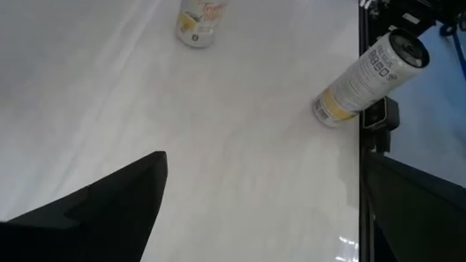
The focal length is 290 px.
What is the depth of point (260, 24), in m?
0.484
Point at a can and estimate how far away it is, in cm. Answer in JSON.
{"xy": [394, 60], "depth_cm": 30.4}
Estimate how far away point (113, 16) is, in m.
0.393
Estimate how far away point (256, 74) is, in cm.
42.9
